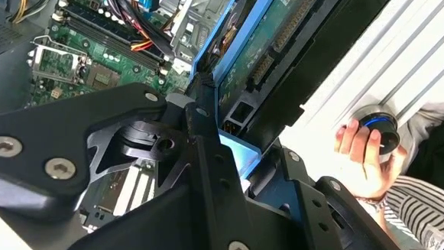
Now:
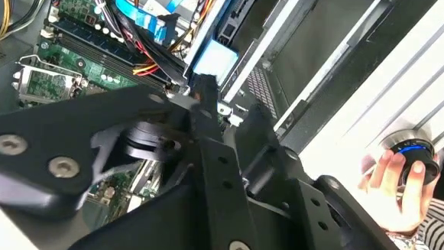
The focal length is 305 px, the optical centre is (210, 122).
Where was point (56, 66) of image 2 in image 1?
[65, 45]
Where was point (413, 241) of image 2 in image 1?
[381, 206]
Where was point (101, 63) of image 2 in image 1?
[103, 44]
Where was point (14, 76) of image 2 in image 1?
[29, 54]
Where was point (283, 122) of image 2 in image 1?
hidden
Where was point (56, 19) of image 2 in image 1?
[66, 4]
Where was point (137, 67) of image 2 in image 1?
[134, 43]
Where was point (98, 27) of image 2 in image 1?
[101, 11]
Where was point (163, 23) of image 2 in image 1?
out of view
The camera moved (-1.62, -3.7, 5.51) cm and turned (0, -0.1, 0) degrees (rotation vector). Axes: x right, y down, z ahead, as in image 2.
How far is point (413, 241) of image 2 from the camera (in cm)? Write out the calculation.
Same point in image 1: (381, 206)
Lens distortion: small
Corrected for the turn = (381, 206) rotated by (0, 0.1, 0) degrees = (382, 206)
Parallax in y = 206 - 241 = -35 px
Pixels from centre = 206 - 122 = 84 px
Depth = (focal length * move down - pixels from centre * move ahead) / parallax = (305 * (-3.7) - 84 * 5.51) / (-35) = (-1128.5 - 462.84) / (-35) = -1591.34 / (-35) = 45.5 cm
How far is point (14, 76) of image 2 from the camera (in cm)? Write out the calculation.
Same point in image 1: (29, 54)
Lens distortion: small
Corrected for the turn = (29, 54) rotated by (0, 0.1, 0) degrees = (30, 54)
Parallax in y = 54 - 76 = -22 px
Pixels from centre = 54 - 122 = -68 px
Depth = (focal length * move down - pixels from centre * move ahead) / parallax = (305 * (-3.7) - (-68) * 5.51) / (-22) = (-1128.5 - (-374.68)) / (-22) = -753.82 / (-22) = 34.3 cm
